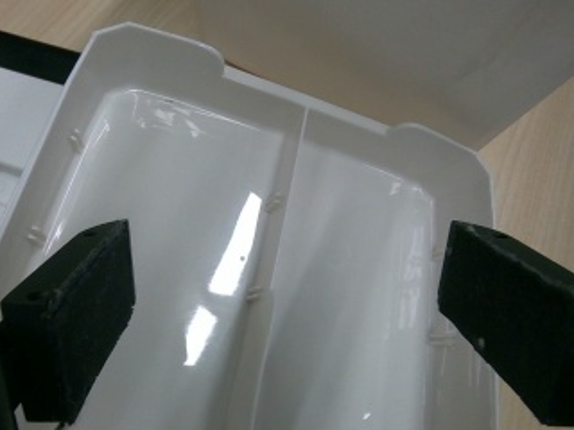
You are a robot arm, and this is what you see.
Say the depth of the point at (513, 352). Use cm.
Roughly 8.3 centimeters from the viewpoint.
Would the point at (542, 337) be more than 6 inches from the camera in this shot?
no
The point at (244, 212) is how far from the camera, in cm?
I'd estimate 17.3 centimeters.
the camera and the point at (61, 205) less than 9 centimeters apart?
no
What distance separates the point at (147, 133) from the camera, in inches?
It's 6.5 inches away.
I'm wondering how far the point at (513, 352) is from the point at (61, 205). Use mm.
That's roughly 154 millimeters.
